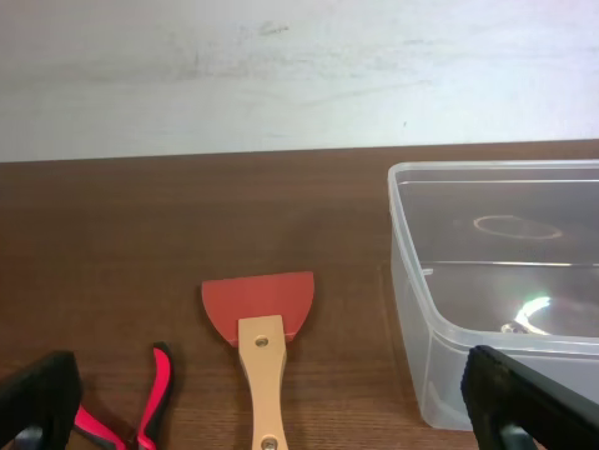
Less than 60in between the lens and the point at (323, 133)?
yep
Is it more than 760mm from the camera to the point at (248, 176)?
nope
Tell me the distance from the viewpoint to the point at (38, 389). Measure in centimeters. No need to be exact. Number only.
8
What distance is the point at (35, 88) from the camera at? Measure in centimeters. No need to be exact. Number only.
58
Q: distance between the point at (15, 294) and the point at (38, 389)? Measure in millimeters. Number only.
369
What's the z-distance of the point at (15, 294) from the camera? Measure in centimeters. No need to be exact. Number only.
37
